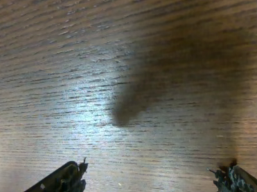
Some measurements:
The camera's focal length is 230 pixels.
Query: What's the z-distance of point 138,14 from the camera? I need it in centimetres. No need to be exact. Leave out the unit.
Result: 7
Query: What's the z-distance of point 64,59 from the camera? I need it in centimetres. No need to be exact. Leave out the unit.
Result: 9
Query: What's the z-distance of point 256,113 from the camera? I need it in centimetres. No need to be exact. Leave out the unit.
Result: 8
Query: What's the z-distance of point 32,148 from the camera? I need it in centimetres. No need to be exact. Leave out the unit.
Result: 15
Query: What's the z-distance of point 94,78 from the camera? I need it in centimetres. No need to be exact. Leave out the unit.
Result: 10
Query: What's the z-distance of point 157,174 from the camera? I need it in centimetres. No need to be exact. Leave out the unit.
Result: 12
